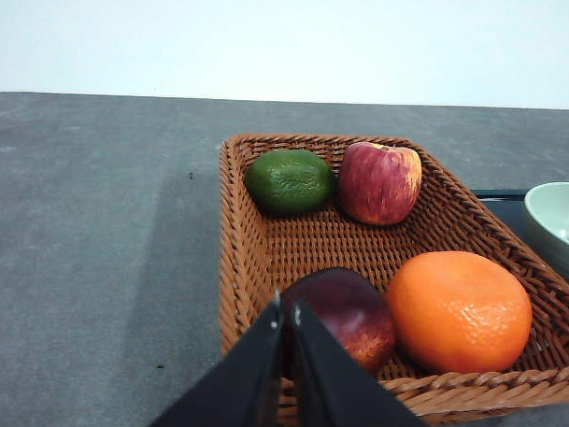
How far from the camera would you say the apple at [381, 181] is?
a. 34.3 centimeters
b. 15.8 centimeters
a
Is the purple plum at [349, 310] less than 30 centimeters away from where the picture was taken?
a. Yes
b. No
a
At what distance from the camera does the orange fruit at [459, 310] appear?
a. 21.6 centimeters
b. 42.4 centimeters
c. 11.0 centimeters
a
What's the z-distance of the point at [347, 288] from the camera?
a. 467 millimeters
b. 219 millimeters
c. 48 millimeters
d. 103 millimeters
b
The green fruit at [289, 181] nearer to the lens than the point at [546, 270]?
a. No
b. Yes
a
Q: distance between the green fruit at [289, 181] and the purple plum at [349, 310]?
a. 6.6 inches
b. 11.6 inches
a
